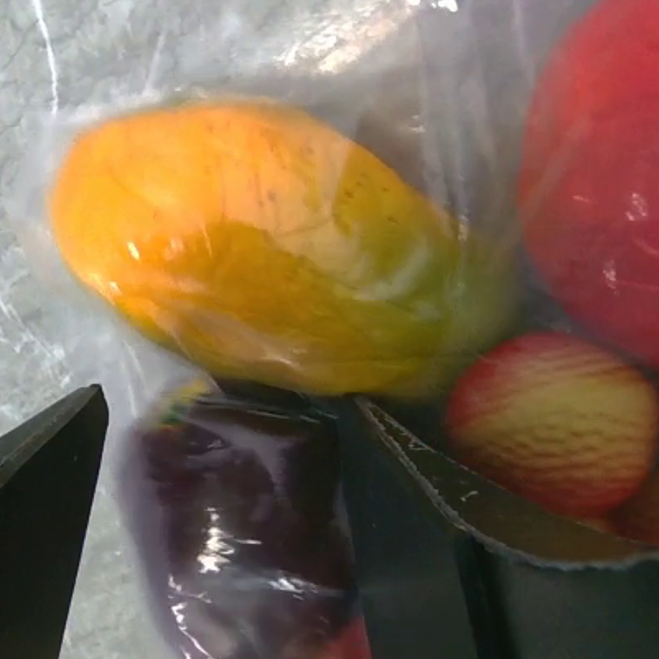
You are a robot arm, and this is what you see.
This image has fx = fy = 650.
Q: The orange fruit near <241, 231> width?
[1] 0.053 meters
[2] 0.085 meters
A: 1
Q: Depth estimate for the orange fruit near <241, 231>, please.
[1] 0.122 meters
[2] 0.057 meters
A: 1
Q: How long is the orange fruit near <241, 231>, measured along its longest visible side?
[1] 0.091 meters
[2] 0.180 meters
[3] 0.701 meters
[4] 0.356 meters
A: 1
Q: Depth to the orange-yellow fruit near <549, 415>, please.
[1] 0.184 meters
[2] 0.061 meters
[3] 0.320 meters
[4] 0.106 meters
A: 4
